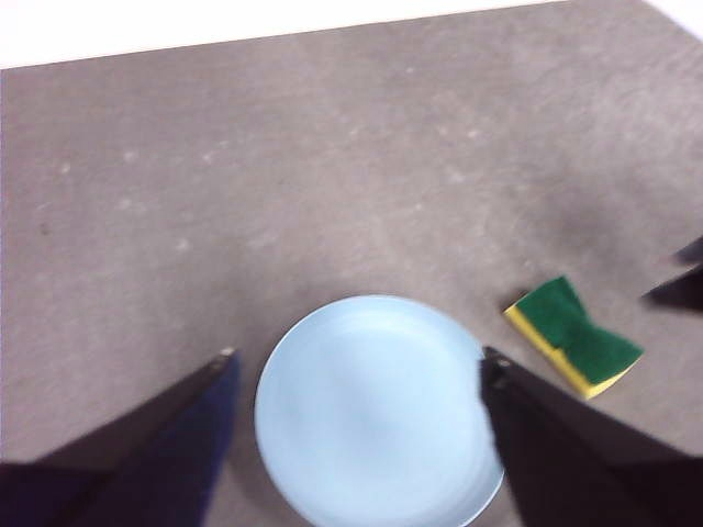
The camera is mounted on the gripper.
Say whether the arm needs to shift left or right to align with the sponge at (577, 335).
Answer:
right
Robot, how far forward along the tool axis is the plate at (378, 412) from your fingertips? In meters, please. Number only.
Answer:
0.227
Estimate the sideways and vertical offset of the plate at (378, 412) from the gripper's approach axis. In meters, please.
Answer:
right: 0.015 / down: 0.186
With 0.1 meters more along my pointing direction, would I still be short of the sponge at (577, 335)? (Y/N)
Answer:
Y
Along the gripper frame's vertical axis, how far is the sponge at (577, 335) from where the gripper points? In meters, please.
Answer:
down: 0.142
